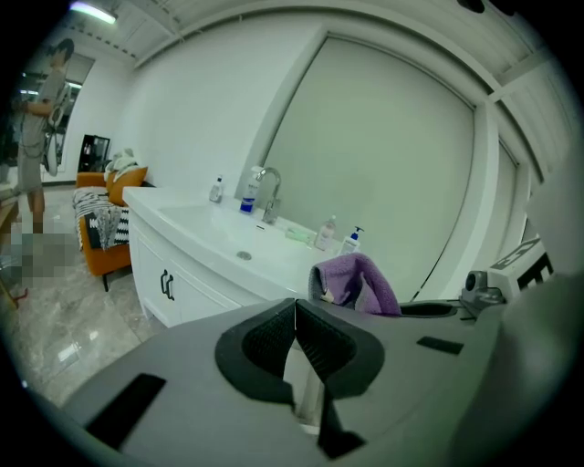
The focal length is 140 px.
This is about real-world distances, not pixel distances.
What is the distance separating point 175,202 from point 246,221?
32.8 centimetres

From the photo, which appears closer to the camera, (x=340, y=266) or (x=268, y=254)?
(x=340, y=266)

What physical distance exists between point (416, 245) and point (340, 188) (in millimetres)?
700

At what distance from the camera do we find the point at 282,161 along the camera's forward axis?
33.59 inches

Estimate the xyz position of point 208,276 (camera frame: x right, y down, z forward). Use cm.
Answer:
(-23.0, 12.2, 32.6)

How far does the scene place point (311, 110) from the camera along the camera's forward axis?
0.754 m

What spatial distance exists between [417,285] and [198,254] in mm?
1417

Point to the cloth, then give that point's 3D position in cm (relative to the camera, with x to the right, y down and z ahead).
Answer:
(360, 279), at (7.1, 5.1, 13.3)

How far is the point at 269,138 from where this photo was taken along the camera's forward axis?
80.4 centimetres

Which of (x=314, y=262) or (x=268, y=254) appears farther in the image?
(x=268, y=254)

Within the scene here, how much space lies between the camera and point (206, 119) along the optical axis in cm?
70.8

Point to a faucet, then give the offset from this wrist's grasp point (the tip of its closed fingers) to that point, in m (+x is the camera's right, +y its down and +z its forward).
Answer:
(270, 211), offset (-0.122, -0.152, 0.543)

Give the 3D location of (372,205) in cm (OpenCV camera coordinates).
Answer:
(50.2, -16.6, 80.4)

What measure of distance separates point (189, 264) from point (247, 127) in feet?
2.605

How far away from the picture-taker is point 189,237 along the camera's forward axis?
0.887 feet

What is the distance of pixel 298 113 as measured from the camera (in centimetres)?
77.3

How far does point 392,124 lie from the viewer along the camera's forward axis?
26.37 inches

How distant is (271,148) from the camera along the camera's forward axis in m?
0.848

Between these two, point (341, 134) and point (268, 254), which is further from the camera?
point (341, 134)
